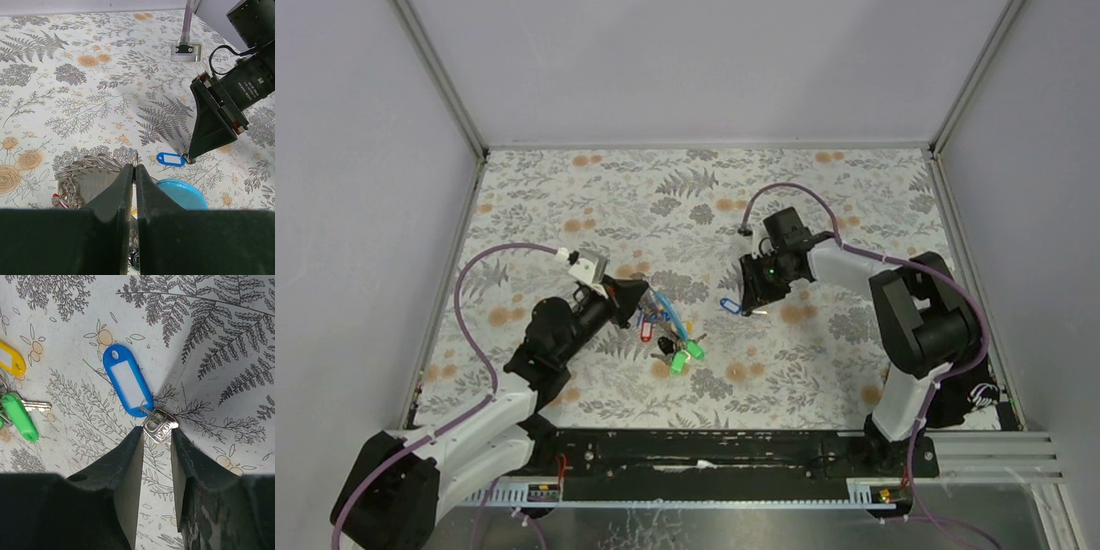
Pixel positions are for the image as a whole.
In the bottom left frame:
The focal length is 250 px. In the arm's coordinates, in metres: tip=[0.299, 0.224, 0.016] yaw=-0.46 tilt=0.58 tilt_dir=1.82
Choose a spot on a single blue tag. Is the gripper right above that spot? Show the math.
Single blue tag: at (129, 380)
Spot straight below the gripper: (163, 424)
Gap right in the image: about -0.023 m
Gap up in the image: about 0.026 m
Image right, in the arm's axes = (cos(yaw), sin(yaw)) = (cos(-0.46), sin(-0.46)) = (0.896, -0.444)
Image up, in the arm's axes = (-sin(yaw), cos(yaw)) = (0.444, 0.896)
Move = gap right * image right + gap up * image up = -0.023 * (0.896, -0.444) + 0.026 * (0.444, 0.896) = (-0.009, 0.034) m
Target = tip + move = (0.299, 0.224) + (-0.009, 0.034) = (0.290, 0.258) m
Distance to move = sqrt((-0.009)^2 + 0.034^2) = 0.035 m
Lined up (within 0.02 m)? 0.035 >= 0.02, so no
